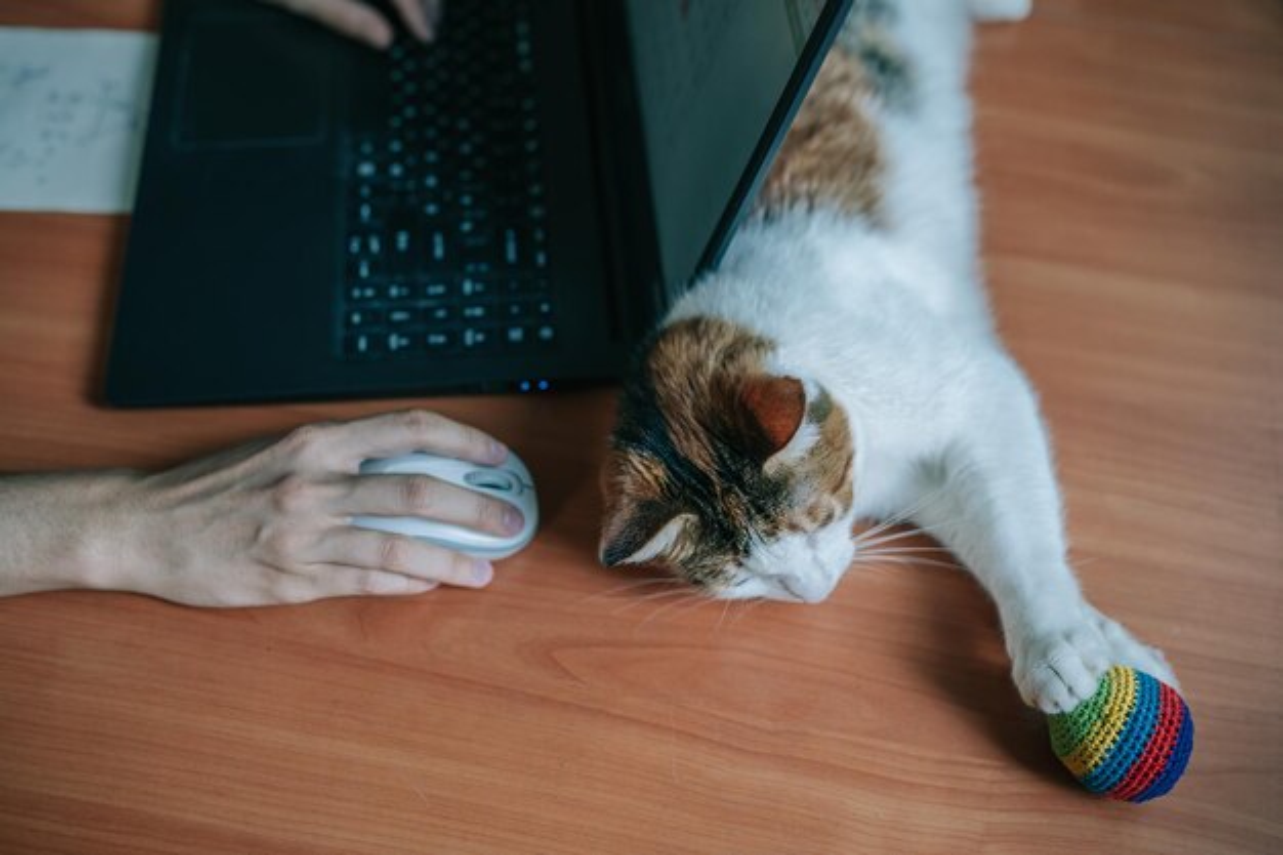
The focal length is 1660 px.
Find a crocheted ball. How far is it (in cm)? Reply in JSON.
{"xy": [1126, 737], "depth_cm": 66.9}
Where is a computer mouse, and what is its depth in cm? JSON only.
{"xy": [468, 478], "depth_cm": 74.0}
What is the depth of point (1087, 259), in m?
0.83
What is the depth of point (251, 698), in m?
0.71
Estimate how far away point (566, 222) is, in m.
0.81
